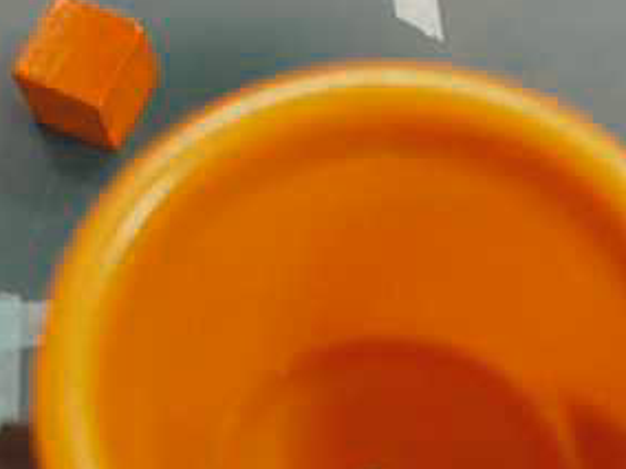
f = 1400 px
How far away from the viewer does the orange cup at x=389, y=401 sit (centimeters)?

Approximately 16.0 cm.

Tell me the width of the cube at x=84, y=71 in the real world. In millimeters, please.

It's about 34 mm across.

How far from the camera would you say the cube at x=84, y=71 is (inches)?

Its depth is about 13.5 in.

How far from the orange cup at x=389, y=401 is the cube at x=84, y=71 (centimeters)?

The distance is about 21.1 cm.

